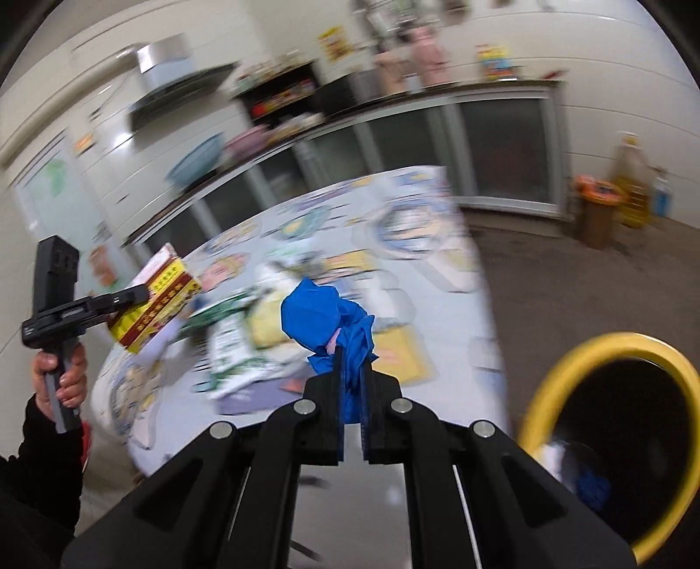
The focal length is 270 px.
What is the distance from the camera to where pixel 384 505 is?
0.140m

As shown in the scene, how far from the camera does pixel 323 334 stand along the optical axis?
0.436 ft

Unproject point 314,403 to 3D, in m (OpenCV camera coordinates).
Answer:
(-0.011, 0.038, 0.081)

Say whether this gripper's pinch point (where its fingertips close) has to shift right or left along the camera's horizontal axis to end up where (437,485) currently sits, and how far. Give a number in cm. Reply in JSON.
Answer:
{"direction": "right", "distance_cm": 1.9}

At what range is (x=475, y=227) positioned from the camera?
1309mm

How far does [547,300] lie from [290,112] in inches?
98.99

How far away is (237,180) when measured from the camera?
5.391 feet

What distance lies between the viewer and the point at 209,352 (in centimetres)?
35.9

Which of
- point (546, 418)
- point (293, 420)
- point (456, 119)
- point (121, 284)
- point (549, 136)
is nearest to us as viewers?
point (293, 420)

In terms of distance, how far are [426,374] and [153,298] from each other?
280mm

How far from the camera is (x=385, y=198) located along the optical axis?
571mm

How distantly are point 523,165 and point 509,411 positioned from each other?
1002 millimetres

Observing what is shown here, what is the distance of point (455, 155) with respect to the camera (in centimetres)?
113.0

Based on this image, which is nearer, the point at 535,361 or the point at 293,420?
the point at 293,420

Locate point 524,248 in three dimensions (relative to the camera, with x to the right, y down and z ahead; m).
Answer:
(0.808, -0.165, 1.048)

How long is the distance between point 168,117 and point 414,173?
220.2 cm

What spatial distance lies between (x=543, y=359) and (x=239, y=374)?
0.824 metres

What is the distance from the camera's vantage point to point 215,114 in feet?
5.992

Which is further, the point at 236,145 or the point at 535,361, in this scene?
the point at 236,145

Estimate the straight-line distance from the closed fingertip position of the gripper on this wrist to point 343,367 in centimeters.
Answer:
2.3

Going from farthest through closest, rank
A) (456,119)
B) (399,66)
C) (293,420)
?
(399,66), (456,119), (293,420)

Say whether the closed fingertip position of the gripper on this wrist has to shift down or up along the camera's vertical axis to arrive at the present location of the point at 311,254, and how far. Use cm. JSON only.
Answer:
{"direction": "up", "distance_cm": 8.4}

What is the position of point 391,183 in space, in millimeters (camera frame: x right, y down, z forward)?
(104, -251, 633)

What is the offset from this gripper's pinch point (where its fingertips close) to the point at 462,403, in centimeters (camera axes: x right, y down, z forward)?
(9.0, 6.0, 6.1)

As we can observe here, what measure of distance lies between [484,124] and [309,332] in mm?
1241

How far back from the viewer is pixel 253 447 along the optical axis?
0.218 feet

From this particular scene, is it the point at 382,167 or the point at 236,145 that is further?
the point at 236,145
